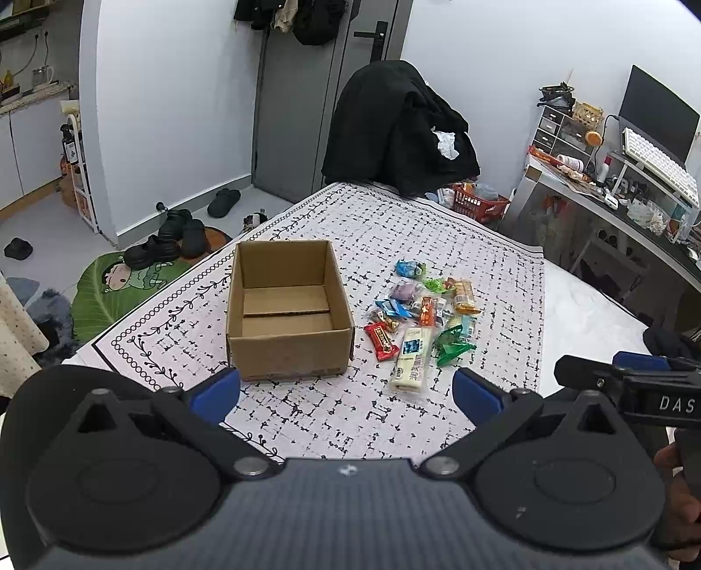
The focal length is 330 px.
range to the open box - 38.2cm.
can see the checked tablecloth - No.
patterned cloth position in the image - [394, 236]
